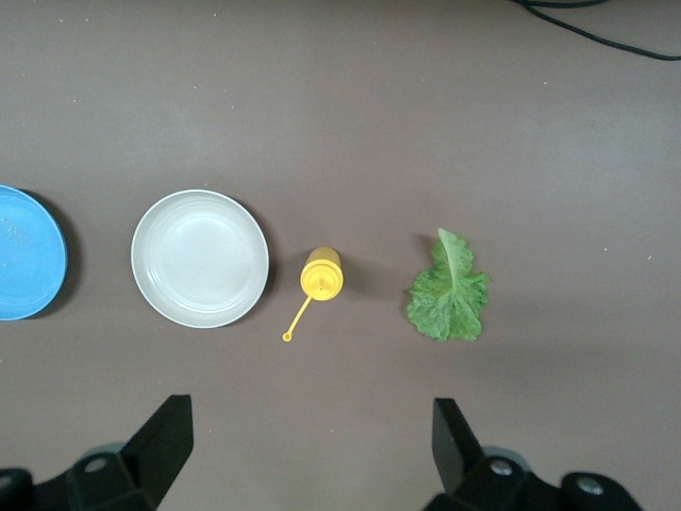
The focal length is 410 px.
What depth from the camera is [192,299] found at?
61.1cm

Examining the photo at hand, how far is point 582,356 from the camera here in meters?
0.610

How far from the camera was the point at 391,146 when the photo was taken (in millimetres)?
578

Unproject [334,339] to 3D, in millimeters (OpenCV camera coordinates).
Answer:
(-13, 123, 618)

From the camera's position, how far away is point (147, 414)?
64.4cm

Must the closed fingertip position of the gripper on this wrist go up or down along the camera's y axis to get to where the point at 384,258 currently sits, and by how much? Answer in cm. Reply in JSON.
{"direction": "up", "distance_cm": 5.8}

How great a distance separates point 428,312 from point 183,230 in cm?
37.4

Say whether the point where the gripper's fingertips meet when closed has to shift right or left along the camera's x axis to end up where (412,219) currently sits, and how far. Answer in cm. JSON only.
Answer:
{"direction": "right", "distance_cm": 11.0}

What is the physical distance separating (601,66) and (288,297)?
540mm

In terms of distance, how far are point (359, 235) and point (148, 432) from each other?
489 millimetres

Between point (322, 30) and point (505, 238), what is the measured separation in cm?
38.7

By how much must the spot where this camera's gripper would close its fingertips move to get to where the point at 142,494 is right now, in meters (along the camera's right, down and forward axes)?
(-0.034, -0.006, -0.072)

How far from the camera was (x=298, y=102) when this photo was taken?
1.879 feet

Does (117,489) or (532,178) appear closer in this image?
(117,489)

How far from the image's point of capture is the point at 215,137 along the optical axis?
583 mm

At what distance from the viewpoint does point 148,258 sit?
596mm

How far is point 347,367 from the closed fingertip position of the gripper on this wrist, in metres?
0.473

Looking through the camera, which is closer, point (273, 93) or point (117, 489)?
point (117, 489)

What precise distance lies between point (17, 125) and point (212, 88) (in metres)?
0.291

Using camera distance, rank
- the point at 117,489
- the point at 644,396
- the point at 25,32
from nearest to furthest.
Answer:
the point at 117,489, the point at 25,32, the point at 644,396

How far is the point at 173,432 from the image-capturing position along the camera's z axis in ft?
0.441

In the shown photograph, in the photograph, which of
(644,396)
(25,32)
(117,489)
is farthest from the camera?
(644,396)

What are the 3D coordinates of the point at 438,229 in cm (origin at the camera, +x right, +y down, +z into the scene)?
(13.5, -3.9, 58.2)

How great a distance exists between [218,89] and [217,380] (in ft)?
1.407

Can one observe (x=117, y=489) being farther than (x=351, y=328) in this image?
No

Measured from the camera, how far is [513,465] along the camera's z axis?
10.4 cm

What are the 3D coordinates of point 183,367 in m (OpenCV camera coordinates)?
(-0.246, 0.170, 0.632)
